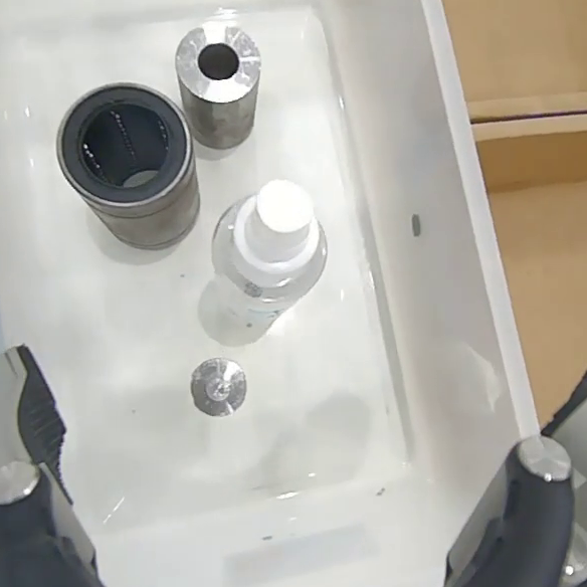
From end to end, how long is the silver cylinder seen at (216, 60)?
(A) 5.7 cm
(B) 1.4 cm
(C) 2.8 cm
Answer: (A)
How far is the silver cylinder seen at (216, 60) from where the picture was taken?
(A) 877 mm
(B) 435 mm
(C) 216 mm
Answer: (C)
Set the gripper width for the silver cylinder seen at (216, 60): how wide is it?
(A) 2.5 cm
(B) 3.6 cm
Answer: (B)
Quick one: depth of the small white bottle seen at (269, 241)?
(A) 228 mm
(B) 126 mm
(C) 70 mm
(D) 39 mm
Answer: (B)
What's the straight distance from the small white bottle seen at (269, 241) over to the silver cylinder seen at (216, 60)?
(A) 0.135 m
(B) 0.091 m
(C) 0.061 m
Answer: (A)
